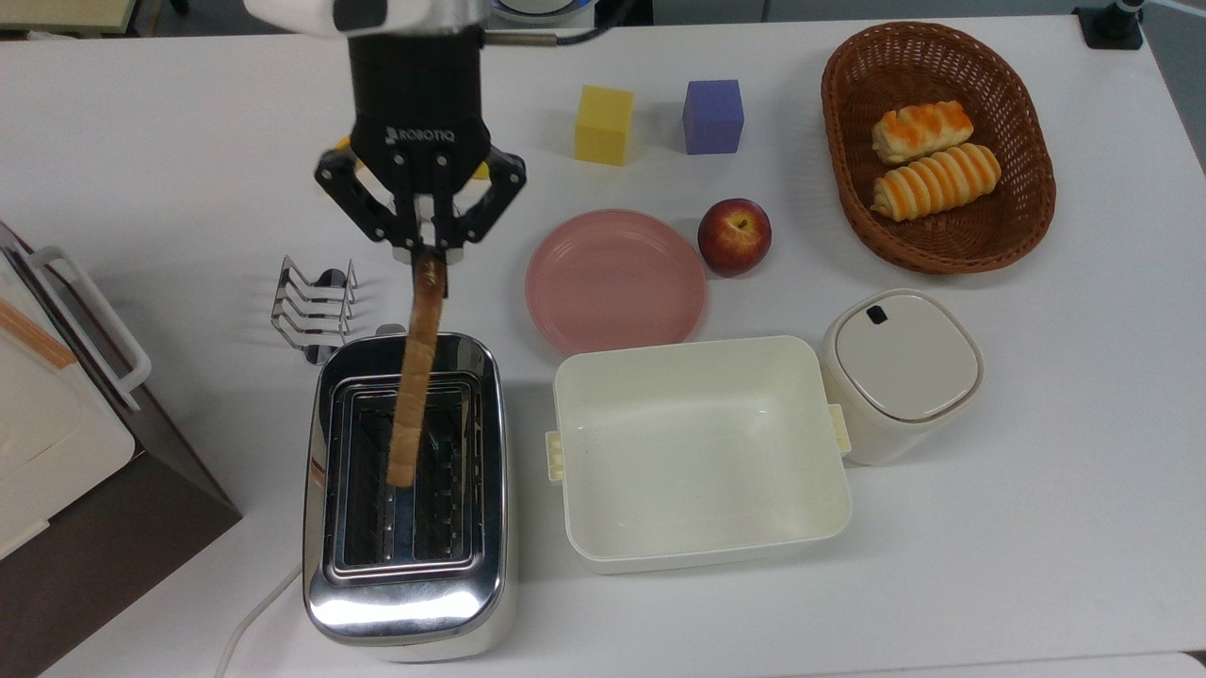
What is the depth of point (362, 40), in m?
0.46
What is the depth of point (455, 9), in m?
0.44
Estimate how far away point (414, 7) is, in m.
0.43
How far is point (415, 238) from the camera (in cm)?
53.9
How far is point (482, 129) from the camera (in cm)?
52.0
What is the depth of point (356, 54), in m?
0.46
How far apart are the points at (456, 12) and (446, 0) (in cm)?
0.9
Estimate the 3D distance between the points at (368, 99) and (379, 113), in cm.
1.0
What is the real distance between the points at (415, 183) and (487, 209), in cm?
4.7
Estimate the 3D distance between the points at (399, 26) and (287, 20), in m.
0.06
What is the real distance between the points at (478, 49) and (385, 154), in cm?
8.5
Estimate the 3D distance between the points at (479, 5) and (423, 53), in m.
0.04
